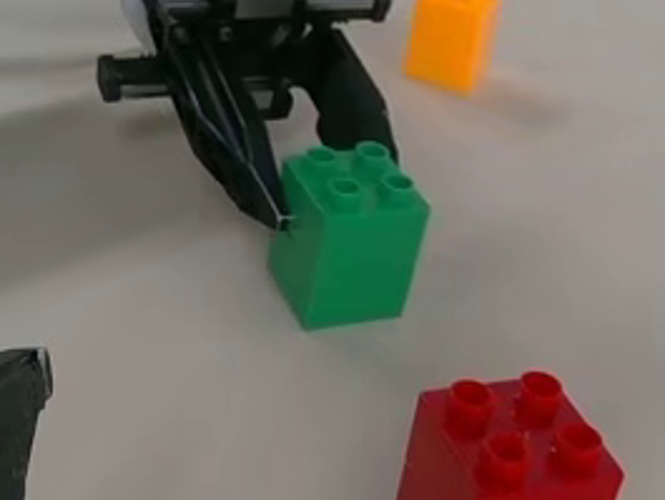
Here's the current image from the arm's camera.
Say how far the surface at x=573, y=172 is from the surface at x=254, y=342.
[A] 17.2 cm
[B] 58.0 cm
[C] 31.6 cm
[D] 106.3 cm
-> [A] 17.2 cm
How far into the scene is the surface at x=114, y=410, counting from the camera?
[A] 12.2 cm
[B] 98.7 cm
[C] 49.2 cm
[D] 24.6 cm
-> [D] 24.6 cm
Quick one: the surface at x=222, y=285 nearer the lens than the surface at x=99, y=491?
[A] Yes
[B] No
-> [B] No
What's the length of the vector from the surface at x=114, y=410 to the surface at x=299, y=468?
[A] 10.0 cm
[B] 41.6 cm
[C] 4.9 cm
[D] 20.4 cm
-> [C] 4.9 cm
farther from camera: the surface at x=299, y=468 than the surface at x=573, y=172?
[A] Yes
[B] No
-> [B] No
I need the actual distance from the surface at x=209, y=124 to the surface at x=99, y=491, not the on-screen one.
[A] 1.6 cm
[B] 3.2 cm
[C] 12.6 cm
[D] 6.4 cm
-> [C] 12.6 cm
